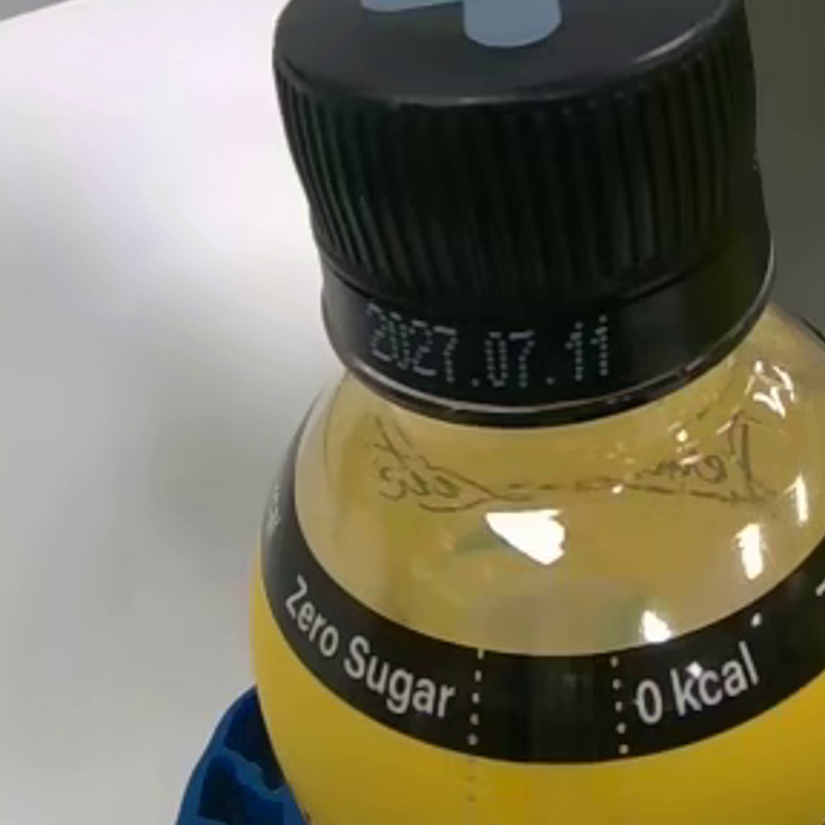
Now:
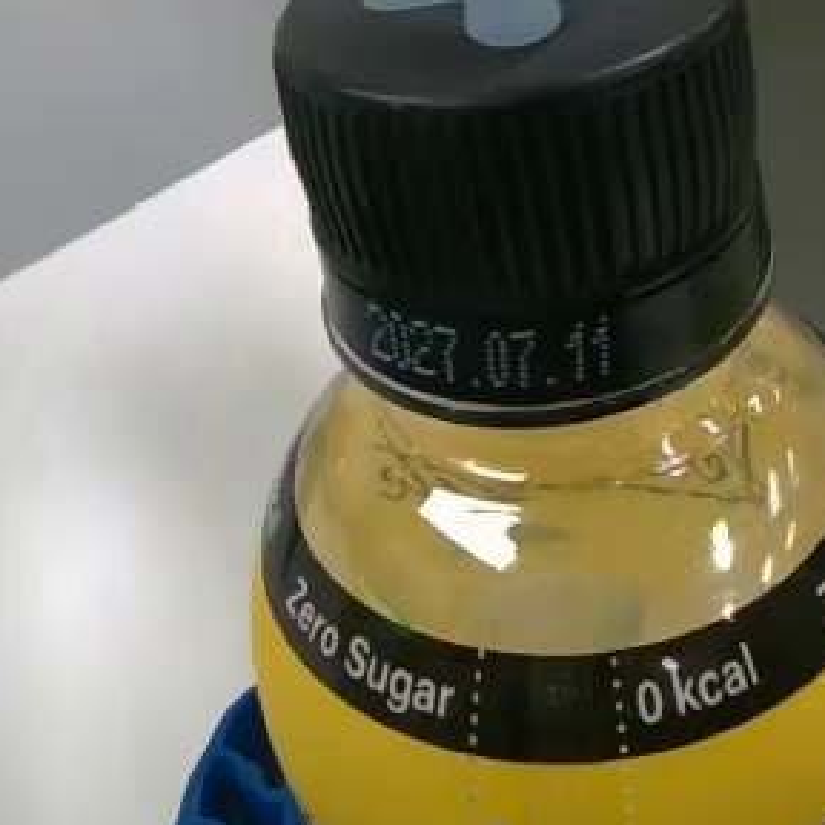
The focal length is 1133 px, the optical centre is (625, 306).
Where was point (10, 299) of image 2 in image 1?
out of view
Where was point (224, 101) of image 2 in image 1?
[38, 8]
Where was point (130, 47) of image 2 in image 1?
out of view
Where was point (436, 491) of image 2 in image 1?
moved
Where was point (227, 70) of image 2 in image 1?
out of view
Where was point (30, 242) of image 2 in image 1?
out of view
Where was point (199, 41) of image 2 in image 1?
out of view
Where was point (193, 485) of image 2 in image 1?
out of view
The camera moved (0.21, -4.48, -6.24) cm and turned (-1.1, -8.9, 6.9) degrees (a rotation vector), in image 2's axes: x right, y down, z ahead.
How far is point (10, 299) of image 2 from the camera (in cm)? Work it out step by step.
Match in image 1: out of view, so can't triangulate
Depth by eye ~ 79.2 cm
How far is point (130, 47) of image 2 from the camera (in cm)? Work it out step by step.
Match in image 1: out of view, so can't triangulate
Depth by eye ~ 159.3 cm
